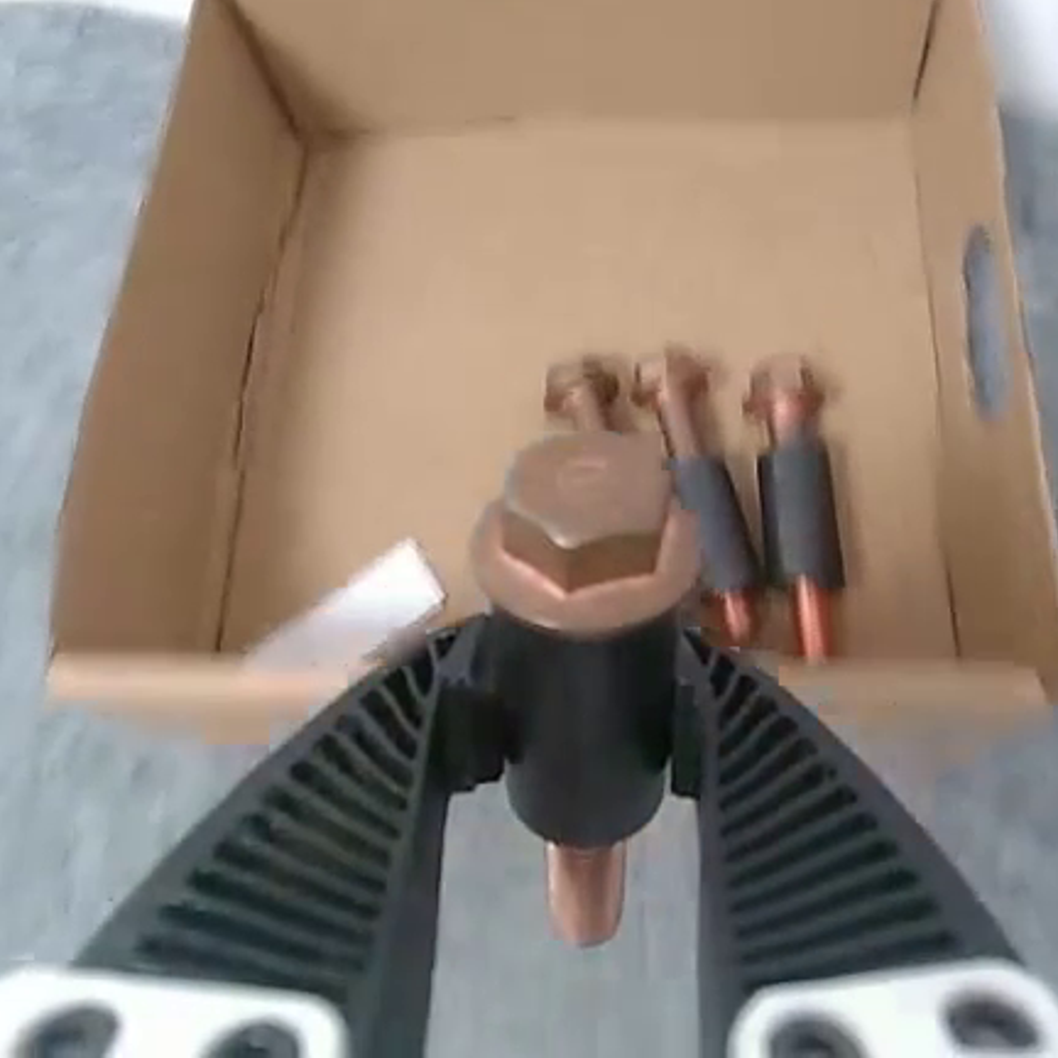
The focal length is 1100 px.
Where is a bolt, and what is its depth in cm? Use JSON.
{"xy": [586, 495], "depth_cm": 11.0}
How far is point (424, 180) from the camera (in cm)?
33.8
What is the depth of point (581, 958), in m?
0.247
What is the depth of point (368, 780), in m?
0.101
